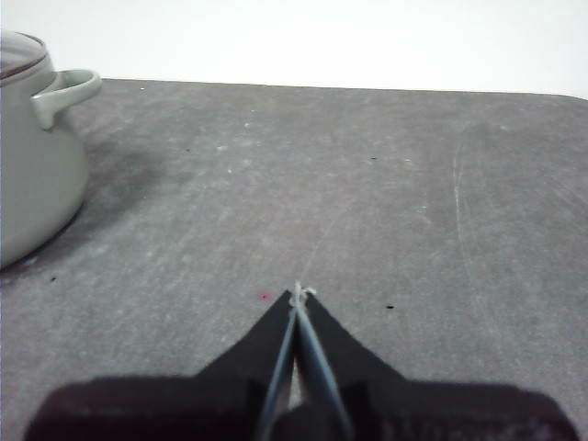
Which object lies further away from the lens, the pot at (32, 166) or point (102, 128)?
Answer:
point (102, 128)
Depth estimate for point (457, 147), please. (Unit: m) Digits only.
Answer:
0.512
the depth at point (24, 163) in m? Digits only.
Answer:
0.286
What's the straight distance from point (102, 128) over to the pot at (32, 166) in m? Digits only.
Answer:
0.275
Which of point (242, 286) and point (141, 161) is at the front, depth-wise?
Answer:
point (242, 286)
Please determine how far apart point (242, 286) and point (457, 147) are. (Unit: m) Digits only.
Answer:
0.343
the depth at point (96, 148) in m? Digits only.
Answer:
0.494
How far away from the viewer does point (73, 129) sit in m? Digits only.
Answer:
0.339
